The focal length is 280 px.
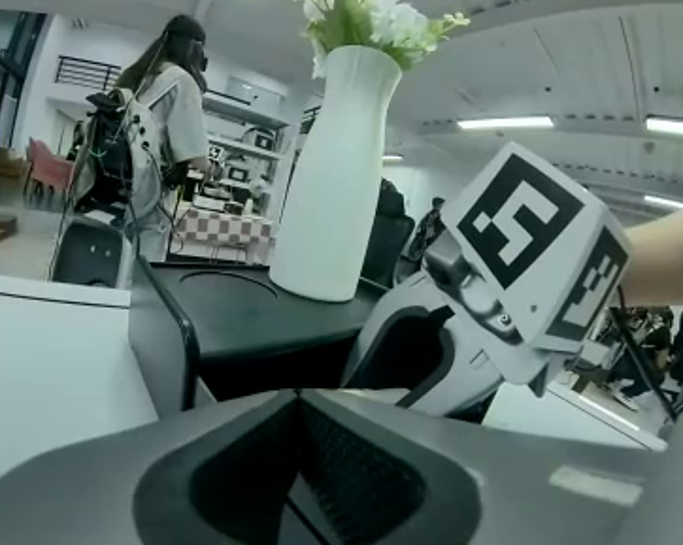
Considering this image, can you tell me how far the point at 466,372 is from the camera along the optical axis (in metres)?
0.148

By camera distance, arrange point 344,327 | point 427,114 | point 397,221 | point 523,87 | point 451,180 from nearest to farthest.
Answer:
1. point 344,327
2. point 397,221
3. point 523,87
4. point 427,114
5. point 451,180

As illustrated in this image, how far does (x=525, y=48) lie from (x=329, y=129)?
10.554 ft

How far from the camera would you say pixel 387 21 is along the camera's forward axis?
0.193 m

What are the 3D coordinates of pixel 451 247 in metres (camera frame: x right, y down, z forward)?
(0.064, -0.014, 0.162)

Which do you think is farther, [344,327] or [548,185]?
[344,327]

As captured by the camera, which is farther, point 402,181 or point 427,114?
point 402,181

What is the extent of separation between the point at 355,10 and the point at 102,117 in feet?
2.892

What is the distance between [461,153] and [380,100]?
19.596ft

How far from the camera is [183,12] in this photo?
221.0cm

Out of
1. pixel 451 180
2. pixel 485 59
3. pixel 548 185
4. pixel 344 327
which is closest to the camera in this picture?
pixel 548 185

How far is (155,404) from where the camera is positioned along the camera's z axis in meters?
0.150

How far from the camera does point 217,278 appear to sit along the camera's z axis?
23.9cm

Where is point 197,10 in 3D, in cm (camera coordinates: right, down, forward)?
(-138.5, -268.4, 198.4)

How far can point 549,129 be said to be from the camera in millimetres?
3440

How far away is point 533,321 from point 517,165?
0.078 m

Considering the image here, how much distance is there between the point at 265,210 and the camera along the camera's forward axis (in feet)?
11.873

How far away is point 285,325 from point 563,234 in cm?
16.6

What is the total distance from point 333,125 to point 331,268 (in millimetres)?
128

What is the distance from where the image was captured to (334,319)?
0.749ft

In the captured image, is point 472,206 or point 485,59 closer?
point 472,206

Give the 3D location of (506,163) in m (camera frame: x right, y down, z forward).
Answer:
(0.089, -0.056, 0.137)

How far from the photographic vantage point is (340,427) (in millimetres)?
81
